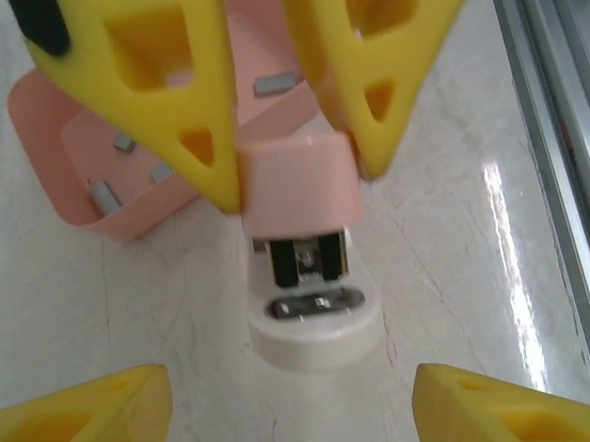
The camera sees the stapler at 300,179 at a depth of 7 cm.
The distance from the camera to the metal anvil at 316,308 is 8 cm.
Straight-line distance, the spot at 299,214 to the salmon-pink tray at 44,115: 29 cm.
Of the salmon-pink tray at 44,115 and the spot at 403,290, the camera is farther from the salmon-pink tray at 44,115.
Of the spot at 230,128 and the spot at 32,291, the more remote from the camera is the spot at 32,291.
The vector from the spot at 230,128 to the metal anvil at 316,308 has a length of 4 cm.
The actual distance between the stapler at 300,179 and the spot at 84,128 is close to 29 cm.
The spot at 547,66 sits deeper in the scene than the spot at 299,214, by 20 cm.
